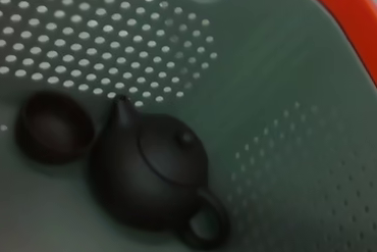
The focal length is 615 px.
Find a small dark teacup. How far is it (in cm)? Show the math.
Location: (56, 124)
Edges: (22, 106), (85, 153)
Size in pixels = sqrt((85 - 22)**2 + (153 - 106)**2) = 79 px
Real size ~ 4.6 cm
Distance from the camera = focal length * real size / size in pixels = 615 * 4.6 / 79 = 35.8 cm
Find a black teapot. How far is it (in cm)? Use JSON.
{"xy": [152, 171], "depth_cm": 36.3}
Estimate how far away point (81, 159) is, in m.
0.392
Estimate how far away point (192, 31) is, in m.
0.375
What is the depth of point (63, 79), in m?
0.376
